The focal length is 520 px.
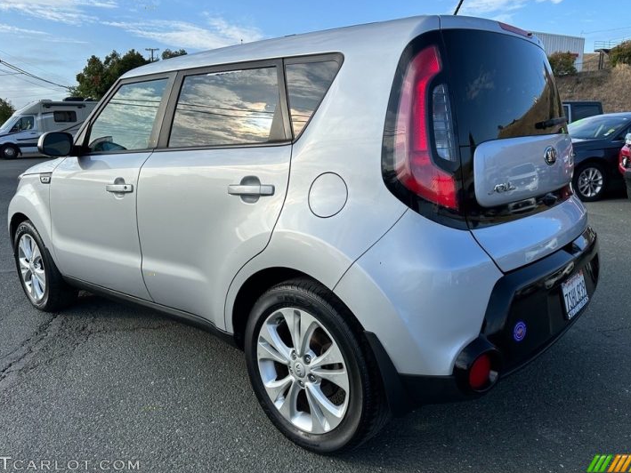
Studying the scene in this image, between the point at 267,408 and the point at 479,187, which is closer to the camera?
the point at 479,187

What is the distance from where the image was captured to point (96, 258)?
11.1 feet

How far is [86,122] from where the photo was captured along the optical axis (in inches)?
141

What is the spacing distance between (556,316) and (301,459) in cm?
129

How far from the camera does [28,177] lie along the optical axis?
399 cm

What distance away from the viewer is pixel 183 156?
279 centimetres

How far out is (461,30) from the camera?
83.5 inches

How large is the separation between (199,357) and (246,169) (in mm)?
1460

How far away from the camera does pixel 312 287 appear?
2.18 meters

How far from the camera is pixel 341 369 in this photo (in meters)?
2.19

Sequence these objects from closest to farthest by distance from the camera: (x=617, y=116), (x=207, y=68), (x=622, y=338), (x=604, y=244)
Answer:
(x=207, y=68) < (x=622, y=338) < (x=604, y=244) < (x=617, y=116)

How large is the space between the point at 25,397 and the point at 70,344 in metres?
0.69

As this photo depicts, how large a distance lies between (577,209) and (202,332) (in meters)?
2.50

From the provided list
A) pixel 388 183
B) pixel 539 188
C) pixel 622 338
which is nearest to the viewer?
pixel 388 183

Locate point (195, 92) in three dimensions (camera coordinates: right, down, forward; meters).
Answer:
(-0.66, -0.79, 2.86)

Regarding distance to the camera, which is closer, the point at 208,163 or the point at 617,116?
the point at 208,163

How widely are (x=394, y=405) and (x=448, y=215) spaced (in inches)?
30.4

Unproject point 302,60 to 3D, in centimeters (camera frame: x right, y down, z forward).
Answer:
(-6, -80, 238)

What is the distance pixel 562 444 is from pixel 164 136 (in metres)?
2.56

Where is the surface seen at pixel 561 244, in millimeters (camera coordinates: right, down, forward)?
(1128, 39, 2385)

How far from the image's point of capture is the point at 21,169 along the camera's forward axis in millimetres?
18057

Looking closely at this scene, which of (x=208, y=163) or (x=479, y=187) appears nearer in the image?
(x=479, y=187)

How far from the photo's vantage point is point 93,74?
43343 millimetres
